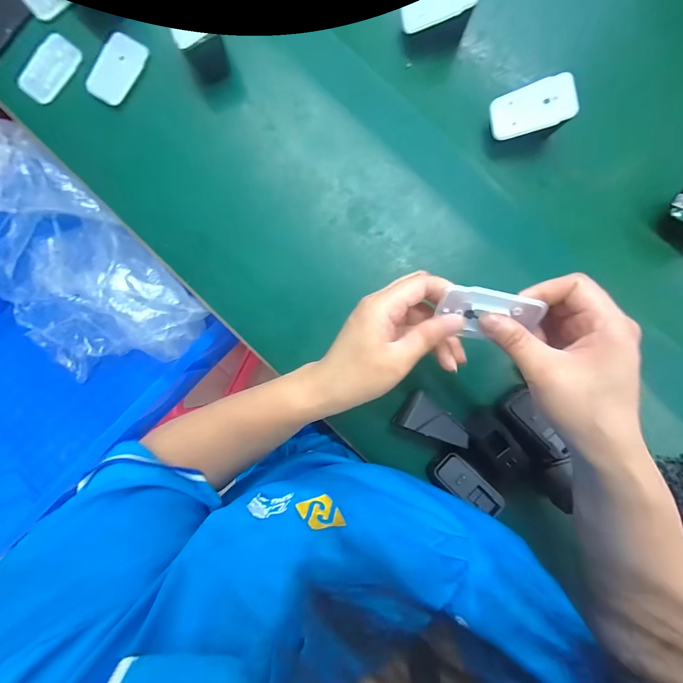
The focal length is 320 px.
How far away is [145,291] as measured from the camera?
317mm

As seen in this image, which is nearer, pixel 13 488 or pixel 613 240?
pixel 613 240

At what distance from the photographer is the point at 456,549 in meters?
0.201

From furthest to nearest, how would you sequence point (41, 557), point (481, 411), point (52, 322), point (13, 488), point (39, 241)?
point (13, 488), point (52, 322), point (39, 241), point (481, 411), point (41, 557)

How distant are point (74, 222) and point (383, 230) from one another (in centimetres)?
45.3

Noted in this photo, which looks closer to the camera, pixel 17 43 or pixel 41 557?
pixel 41 557

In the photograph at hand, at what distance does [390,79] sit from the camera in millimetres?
332

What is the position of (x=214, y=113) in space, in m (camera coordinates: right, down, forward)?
(-0.136, -0.244, 0.339)

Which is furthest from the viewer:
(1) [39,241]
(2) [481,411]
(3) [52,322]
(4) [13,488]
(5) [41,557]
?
(4) [13,488]

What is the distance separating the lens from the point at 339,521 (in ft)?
0.621

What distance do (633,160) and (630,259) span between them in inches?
15.28

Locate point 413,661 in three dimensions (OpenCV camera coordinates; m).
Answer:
(0.033, 0.147, 0.145)

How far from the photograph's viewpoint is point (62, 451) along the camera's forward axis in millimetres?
585

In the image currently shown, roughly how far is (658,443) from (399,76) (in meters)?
0.458

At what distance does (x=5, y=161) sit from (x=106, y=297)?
0.698 feet

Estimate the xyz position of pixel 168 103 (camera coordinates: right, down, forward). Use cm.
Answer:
(-18.5, -25.5, 33.9)

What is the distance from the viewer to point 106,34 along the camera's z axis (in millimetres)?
339

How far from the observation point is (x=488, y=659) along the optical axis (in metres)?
0.155

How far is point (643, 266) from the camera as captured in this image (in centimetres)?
33.6

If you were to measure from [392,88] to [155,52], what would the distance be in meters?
0.253

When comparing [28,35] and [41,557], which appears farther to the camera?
[28,35]

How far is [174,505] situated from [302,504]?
0.106m

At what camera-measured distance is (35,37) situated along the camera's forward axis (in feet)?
1.114
